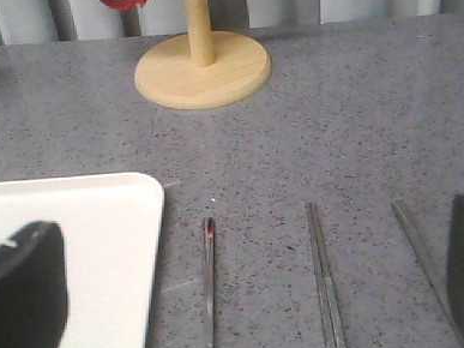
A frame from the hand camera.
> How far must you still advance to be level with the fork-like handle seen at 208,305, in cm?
22.5
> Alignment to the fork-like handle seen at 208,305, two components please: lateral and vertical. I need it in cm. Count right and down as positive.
(-3.2, 19.9)
